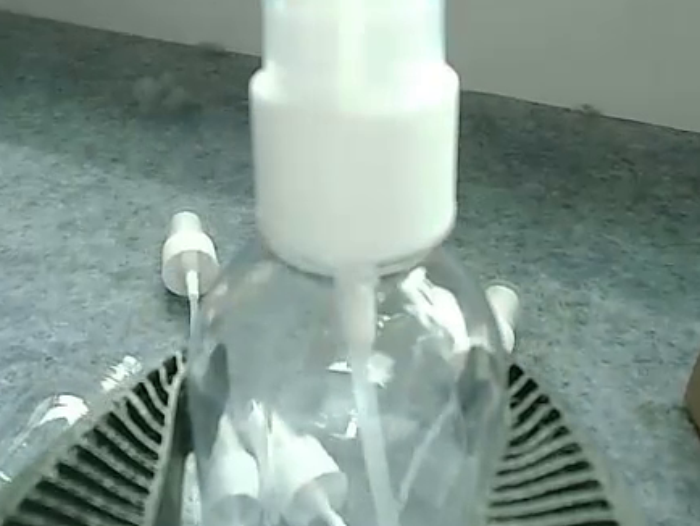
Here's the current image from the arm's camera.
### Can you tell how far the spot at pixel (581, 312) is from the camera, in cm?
30.5 centimeters.

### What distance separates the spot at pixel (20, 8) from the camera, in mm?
527 millimeters.

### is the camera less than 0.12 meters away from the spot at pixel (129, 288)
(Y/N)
N.

